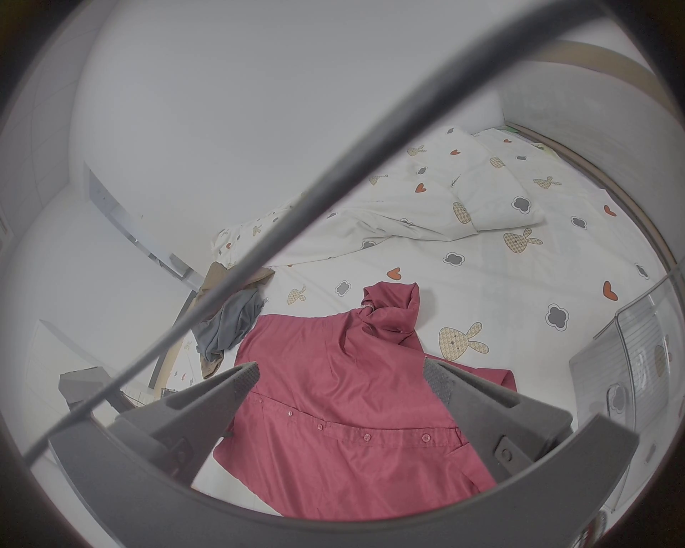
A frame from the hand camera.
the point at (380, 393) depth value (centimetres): 25.9
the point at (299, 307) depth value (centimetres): 53.1
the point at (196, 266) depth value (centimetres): 179.6
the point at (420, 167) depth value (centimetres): 60.8
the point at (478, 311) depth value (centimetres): 27.9
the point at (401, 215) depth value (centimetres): 45.7
